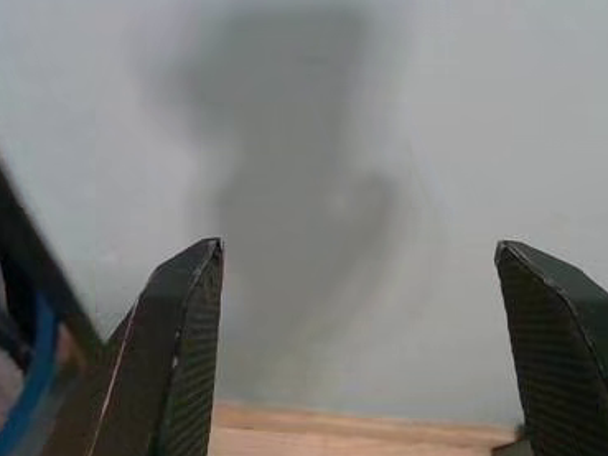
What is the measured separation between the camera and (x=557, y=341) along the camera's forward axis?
8.9 centimetres

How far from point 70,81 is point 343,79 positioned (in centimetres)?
8.7

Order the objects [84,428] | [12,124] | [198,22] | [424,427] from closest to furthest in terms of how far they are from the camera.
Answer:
[84,428] → [198,22] → [12,124] → [424,427]

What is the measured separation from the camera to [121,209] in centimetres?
29.3

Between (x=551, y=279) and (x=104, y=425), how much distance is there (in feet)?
0.201

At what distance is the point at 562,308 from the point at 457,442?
74.2cm

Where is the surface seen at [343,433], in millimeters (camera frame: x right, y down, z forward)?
(44, 227, 764)

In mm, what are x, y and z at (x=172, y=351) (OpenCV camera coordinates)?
(-16, 14, 81)

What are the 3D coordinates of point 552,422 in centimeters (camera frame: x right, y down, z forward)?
(3.2, 2.5, 8.9)

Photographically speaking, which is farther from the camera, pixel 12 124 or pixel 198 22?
pixel 12 124

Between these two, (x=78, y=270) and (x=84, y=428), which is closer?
(x=84, y=428)

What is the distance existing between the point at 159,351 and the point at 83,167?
19.8 cm

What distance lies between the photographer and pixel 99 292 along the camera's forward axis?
15.92 inches

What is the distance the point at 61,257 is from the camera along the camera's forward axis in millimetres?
357

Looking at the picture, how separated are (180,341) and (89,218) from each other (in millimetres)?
237

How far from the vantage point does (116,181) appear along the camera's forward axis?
270mm

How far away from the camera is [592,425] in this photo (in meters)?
0.079

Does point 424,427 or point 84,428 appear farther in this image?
point 424,427

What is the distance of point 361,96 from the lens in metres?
0.215

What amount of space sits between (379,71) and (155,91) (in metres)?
0.072

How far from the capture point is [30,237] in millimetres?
339

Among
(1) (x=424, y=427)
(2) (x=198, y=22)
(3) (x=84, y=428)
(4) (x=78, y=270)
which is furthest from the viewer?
(1) (x=424, y=427)

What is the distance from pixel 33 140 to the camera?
247 millimetres
